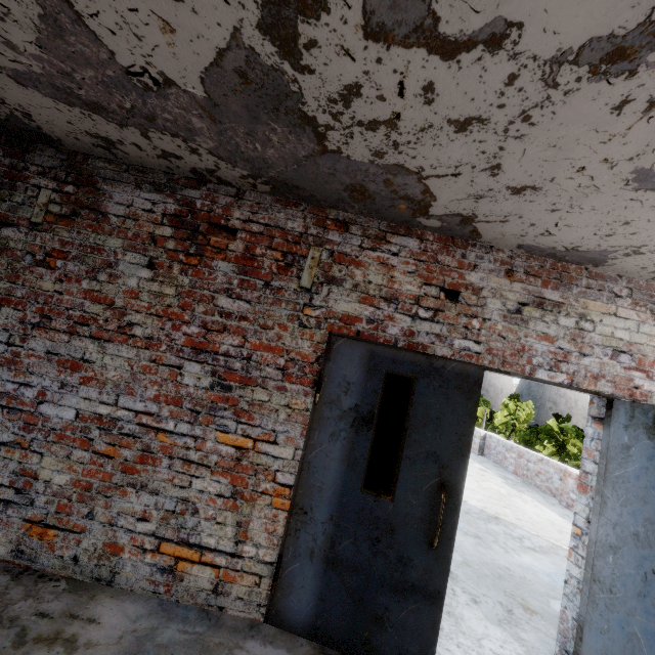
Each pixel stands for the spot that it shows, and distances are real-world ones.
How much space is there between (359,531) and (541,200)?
2.54 metres

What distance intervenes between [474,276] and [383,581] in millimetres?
2398

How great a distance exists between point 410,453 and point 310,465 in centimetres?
76

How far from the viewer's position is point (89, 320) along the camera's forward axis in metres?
2.60

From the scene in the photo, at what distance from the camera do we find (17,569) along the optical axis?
2375 millimetres

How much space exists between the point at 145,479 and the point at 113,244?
1.88 m

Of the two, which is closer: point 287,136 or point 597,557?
point 287,136

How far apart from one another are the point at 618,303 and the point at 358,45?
2.84 m

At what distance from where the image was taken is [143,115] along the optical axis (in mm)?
2059

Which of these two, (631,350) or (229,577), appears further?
(631,350)

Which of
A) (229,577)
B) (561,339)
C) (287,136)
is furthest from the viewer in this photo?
(561,339)

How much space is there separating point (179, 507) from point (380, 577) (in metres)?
1.56

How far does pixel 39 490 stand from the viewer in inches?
97.0

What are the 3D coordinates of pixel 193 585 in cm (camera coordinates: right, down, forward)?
(-99, 191, 242)

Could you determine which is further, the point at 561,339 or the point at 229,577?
the point at 561,339

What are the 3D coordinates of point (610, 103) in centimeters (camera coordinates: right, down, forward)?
(113, -89, 131)

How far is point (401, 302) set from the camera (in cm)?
267

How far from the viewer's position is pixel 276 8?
124 cm

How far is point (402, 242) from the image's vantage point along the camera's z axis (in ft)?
8.94

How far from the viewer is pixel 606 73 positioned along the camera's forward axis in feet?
3.93

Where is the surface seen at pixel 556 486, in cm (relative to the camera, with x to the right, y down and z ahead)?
(552, 384, 790)

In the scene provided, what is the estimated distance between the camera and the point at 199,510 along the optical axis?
97.4 inches

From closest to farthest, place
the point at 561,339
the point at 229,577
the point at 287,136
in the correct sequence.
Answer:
the point at 287,136
the point at 229,577
the point at 561,339
